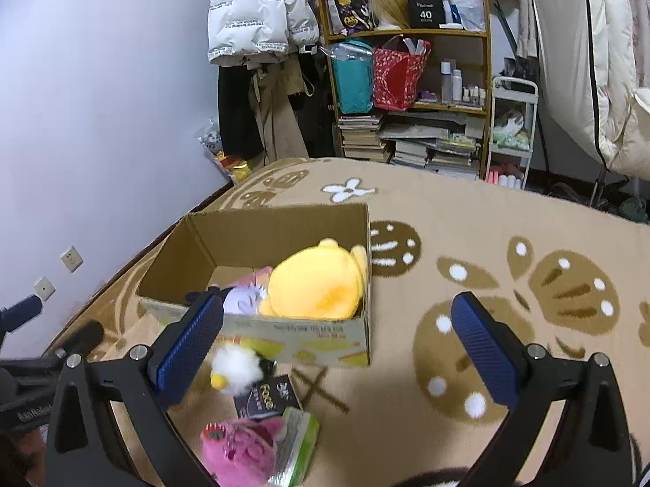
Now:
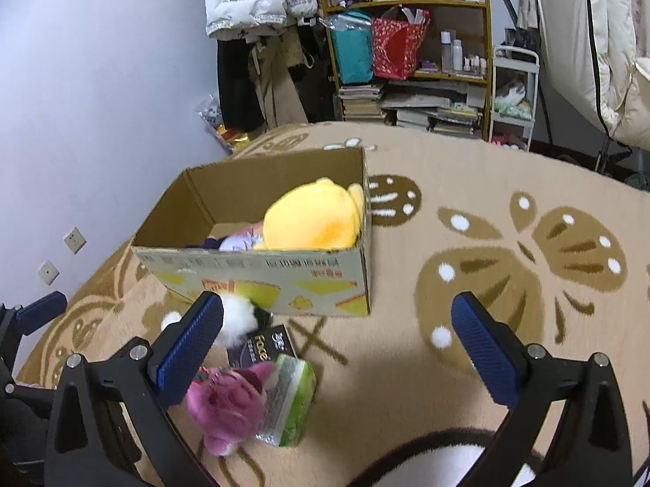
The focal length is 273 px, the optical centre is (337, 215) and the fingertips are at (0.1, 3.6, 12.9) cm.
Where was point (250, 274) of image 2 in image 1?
[257, 333]
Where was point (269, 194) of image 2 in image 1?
[272, 242]
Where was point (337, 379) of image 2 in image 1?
[338, 425]
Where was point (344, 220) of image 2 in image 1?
[347, 284]
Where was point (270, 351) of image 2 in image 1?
[275, 400]
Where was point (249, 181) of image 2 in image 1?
[251, 230]
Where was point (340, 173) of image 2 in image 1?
[344, 231]
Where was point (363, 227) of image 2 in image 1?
[366, 288]
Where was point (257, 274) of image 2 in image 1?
[263, 333]
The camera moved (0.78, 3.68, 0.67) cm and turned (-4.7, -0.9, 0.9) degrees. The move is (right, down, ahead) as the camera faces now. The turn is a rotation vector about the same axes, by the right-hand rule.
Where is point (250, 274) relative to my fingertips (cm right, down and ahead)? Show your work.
Same point in image 1: (257, 333)
Lens distortion: too large to triangulate
Estimated depth ≈ 22.2 cm
Right of the camera ≈ -7.4 cm
Down from the camera ≈ 5.1 cm
Offset = (right, down, depth) − fingertips = (-7.4, 5.1, 22.2) − (0.1, 3.6, 12.9) = (-7.5, 1.5, 9.3) cm
Between the fingers? no
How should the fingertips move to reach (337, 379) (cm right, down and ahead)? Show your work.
Same point in image 1: (338, 425)
Lens distortion: too large to triangulate
Estimated depth ≈ 21.6 cm
Right of the camera ≈ 0.0 cm
Down from the camera ≈ 15.0 cm
Offset = (right, down, depth) − fingertips = (0.0, 15.0, 21.6) − (0.1, 3.6, 12.9) = (-0.1, 11.4, 8.7) cm
Between the fingers? no
